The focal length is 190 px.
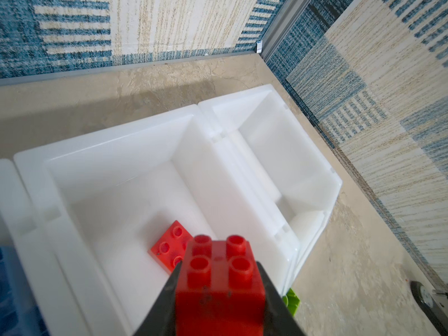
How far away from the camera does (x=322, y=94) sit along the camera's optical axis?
0.431 metres

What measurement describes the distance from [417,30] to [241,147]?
33.3 cm

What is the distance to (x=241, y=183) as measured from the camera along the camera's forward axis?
0.502 feet

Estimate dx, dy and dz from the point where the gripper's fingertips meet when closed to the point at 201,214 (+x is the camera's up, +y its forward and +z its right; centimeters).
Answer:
(0.1, 11.2, -2.1)

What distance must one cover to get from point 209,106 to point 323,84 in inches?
14.42

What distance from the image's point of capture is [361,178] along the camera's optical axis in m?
0.445

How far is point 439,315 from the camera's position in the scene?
1.080 ft

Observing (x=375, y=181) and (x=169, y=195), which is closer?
(x=169, y=195)

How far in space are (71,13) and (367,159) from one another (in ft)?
1.785

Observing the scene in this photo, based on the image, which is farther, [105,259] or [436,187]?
[436,187]

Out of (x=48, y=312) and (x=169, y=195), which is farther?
(x=169, y=195)

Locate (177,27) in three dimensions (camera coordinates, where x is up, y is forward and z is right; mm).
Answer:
(201, 280, -71)

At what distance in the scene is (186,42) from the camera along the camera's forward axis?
0.312 metres

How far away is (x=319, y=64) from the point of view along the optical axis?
0.411 m

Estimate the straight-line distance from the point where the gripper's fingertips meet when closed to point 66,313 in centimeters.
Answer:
6.6

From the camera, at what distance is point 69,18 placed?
0.187 metres

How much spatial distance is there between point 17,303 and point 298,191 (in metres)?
0.265

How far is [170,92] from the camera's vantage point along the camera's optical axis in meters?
0.260

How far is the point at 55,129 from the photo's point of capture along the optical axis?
175 millimetres

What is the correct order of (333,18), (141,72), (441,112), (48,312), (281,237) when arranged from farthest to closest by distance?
(333,18) → (441,112) → (141,72) → (281,237) → (48,312)

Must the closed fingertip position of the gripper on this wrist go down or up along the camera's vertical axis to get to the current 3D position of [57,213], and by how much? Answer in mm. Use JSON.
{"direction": "up", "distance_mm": 27}

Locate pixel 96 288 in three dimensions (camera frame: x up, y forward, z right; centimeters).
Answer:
(-5.3, 8.8, -6.0)

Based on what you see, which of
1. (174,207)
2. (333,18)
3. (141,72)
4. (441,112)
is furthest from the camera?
(333,18)

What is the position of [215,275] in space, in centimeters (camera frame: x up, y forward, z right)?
(-4.0, 7.6, -0.4)

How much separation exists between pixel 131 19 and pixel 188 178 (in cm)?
20.3

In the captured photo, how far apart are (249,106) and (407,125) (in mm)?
332

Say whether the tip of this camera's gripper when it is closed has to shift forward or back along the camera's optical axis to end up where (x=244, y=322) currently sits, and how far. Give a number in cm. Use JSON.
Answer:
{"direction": "back", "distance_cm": 2.6}
